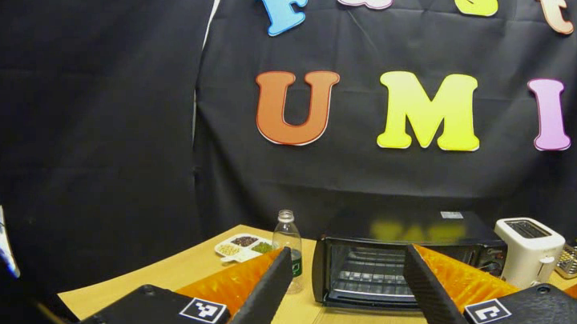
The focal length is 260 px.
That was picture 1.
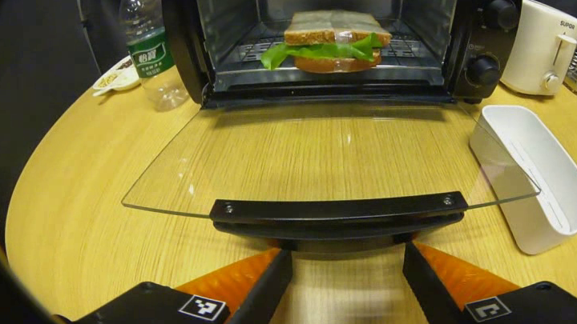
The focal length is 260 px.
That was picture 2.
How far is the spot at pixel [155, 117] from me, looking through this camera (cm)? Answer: Approx. 31.4 cm
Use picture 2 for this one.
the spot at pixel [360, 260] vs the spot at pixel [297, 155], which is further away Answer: The spot at pixel [297, 155]
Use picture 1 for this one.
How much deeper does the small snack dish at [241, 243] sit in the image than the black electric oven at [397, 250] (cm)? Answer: Approx. 35.5 cm
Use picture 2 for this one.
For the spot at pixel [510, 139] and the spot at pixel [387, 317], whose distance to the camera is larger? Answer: The spot at pixel [510, 139]
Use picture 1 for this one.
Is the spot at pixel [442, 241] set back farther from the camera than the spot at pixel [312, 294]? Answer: No
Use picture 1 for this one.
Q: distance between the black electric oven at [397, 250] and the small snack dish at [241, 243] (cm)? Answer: Approx. 47.9 cm
